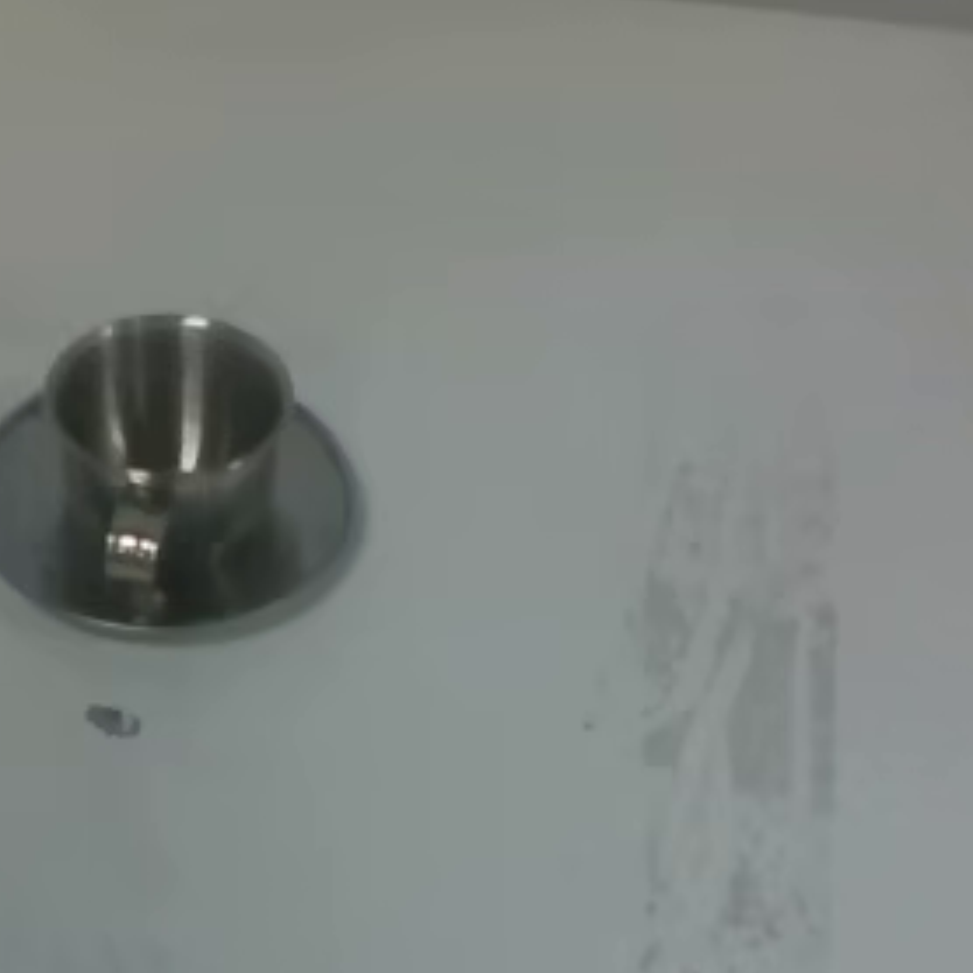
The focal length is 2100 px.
The span of the small steel teacup seen at <166, 407> from edge to edge is 0.058 meters.
The camera is separated from the small steel teacup seen at <166, 407> by 0.510 meters.
